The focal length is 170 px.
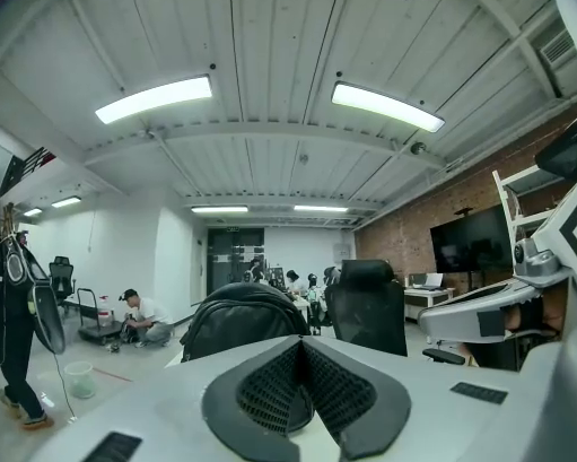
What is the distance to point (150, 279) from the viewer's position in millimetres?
2511

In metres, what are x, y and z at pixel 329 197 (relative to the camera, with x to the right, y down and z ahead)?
(0.961, -0.821, 4.014)

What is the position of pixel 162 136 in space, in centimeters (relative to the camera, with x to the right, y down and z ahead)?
(-159.9, -124.7, 180.9)

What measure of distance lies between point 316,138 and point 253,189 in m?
1.992

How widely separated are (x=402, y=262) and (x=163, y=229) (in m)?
5.033

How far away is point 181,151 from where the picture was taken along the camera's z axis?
7.692 feet

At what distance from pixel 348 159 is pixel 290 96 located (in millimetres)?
1423

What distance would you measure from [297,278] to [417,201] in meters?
2.950

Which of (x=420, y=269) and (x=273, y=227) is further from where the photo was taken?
(x=273, y=227)

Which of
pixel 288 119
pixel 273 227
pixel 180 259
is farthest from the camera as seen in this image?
pixel 273 227

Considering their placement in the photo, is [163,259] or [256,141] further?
[163,259]

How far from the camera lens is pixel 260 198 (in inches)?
153.85

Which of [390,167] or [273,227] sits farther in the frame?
[273,227]

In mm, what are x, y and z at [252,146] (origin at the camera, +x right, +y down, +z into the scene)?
(-531, -1252, 2412)

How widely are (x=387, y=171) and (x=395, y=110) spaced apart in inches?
71.15

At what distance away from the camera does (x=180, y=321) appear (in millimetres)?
3098

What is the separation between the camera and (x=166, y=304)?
2753 mm

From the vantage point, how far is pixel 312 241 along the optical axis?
5.080 metres

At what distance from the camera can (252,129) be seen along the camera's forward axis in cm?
192.0

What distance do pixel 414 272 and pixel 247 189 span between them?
3.909 metres

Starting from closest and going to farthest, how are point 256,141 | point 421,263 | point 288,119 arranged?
point 288,119
point 256,141
point 421,263

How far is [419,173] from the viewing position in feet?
9.013

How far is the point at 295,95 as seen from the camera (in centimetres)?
162.8
